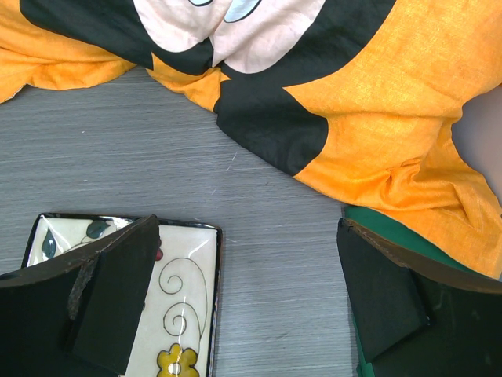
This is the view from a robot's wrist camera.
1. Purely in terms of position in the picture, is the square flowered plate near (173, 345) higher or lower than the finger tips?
lower
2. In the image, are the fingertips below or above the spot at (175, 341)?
above
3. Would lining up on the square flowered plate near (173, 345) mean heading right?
no
